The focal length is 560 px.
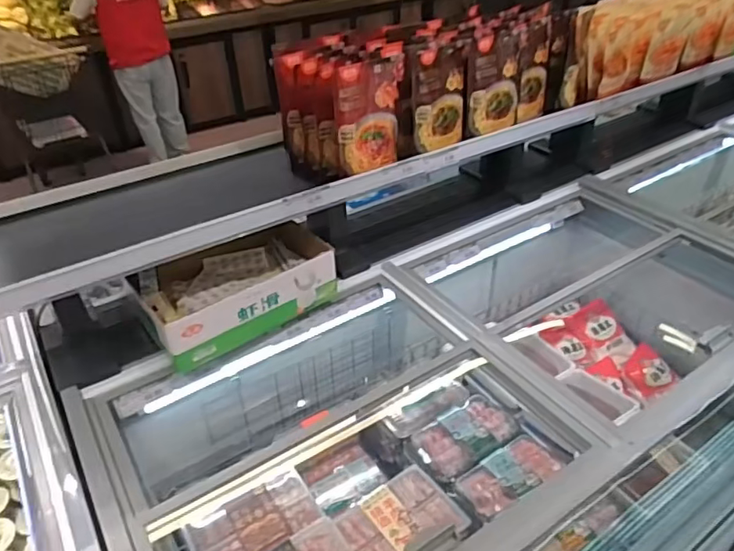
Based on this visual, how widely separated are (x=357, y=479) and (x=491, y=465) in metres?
0.324

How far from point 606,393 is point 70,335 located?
47.05 inches

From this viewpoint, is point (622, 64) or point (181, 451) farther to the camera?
point (622, 64)

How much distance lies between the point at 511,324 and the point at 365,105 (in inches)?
20.73

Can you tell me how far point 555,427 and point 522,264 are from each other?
701mm

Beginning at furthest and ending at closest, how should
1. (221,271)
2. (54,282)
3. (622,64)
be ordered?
1. (622,64)
2. (221,271)
3. (54,282)

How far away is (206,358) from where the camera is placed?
107.6 centimetres

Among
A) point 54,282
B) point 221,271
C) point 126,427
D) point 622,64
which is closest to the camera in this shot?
point 54,282

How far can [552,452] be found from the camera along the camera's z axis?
124.5 cm

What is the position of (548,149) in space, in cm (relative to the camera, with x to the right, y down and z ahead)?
(57.1, -39.7, 175.4)

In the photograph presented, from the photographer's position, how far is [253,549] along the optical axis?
104.2 centimetres

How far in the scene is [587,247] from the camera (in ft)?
5.422

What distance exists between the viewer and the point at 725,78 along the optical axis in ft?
6.896

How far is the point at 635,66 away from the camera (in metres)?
1.531

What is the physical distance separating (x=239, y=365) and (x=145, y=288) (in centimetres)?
25.2

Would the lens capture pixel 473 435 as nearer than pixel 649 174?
Yes

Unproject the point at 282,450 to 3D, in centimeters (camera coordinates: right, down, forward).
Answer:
(-19.8, 40.7, 130.0)

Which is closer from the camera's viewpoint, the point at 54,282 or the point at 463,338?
the point at 54,282

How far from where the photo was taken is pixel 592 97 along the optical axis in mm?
1485

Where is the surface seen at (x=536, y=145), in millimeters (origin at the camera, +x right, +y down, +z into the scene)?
(541, -416, 1784)

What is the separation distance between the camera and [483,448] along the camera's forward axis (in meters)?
1.232

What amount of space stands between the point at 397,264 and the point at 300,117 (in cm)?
42.2

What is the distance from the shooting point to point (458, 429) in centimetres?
126.1
